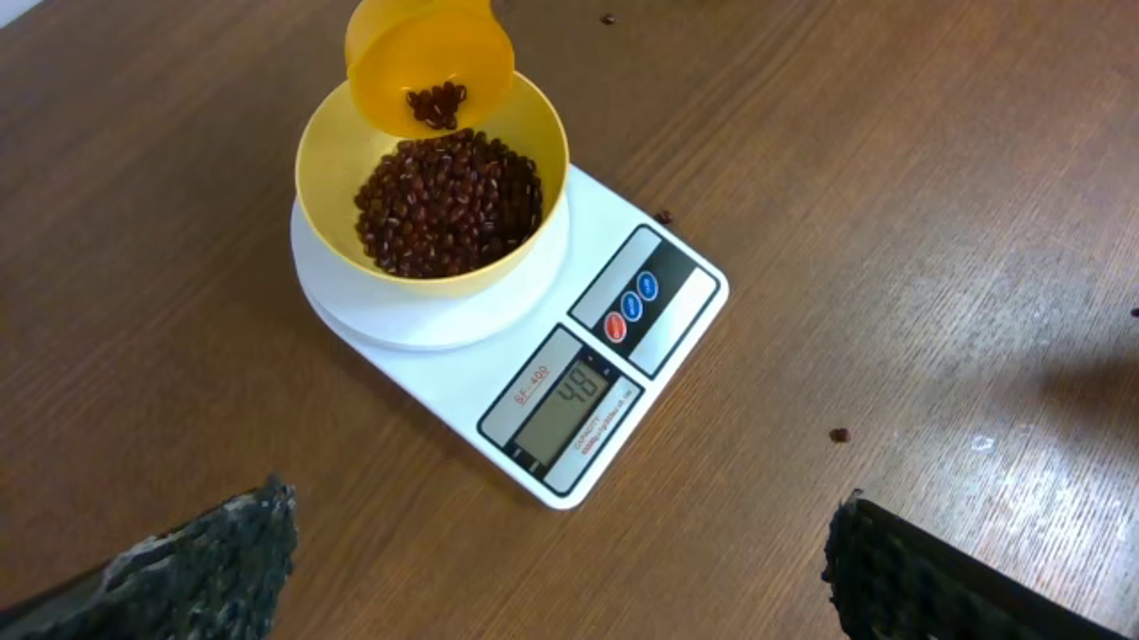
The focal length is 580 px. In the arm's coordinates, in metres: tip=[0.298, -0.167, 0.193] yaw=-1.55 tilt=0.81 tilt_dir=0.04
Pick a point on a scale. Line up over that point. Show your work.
Scale: pixel (540, 361)
Where the gripper would land: (572, 529)
Gap right in the picture ~ -0.017 m
Gap up in the picture ~ 0.079 m
Picture right, in the arm's axes = (cos(yaw), sin(yaw)) = (cos(-1.55), sin(-1.55)) = (0.021, -1.000)
Picture up, in the arm's axes = (-sin(yaw), cos(yaw)) = (1.000, 0.021)
Move = gap right * picture right + gap up * picture up = -0.017 * (0.021, -1.000) + 0.079 * (1.000, 0.021) = (0.079, 0.019) m
Goal = tip + move = (0.298, -0.167) + (0.079, 0.019) = (0.377, -0.148) m
Length of the move = sqrt(0.079**2 + 0.019**2) = 0.081 m
Already lined up (within 0.02 m)? 0.081 >= 0.02, so no
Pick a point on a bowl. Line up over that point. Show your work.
Bowl: pixel (342, 150)
Where the gripper would land: (572, 529)
Gap right in the picture ~ -0.112 m
Gap up in the picture ~ 0.170 m
Picture right, in the arm's axes = (cos(yaw), sin(yaw)) = (cos(-1.55), sin(-1.55)) = (0.021, -1.000)
Picture up, in the arm's axes = (-sin(yaw), cos(yaw)) = (1.000, 0.021)
Move = gap right * picture right + gap up * picture up = -0.112 * (0.021, -1.000) + 0.170 * (1.000, 0.021) = (0.168, 0.116) m
Goal = tip + move = (0.298, -0.167) + (0.168, 0.116) = (0.466, -0.051) m
Length of the move = sqrt(0.168**2 + 0.116**2) = 0.204 m
Already lined up (within 0.02 m)? 0.204 >= 0.02, so no
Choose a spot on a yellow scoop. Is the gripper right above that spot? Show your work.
Yellow scoop: pixel (420, 43)
Where the gripper would land: (572, 529)
Gap right in the picture ~ -0.056 m
Gap up in the picture ~ 0.163 m
Picture right, in the arm's axes = (cos(yaw), sin(yaw)) = (cos(-1.55), sin(-1.55)) = (0.021, -1.000)
Picture up, in the arm's axes = (-sin(yaw), cos(yaw)) = (1.000, 0.021)
Move = gap right * picture right + gap up * picture up = -0.056 * (0.021, -1.000) + 0.163 * (1.000, 0.021) = (0.162, 0.059) m
Goal = tip + move = (0.298, -0.167) + (0.162, 0.059) = (0.460, -0.108) m
Length of the move = sqrt(0.162**2 + 0.059**2) = 0.172 m
Lined up (within 0.02 m)? 0.172 >= 0.02, so no
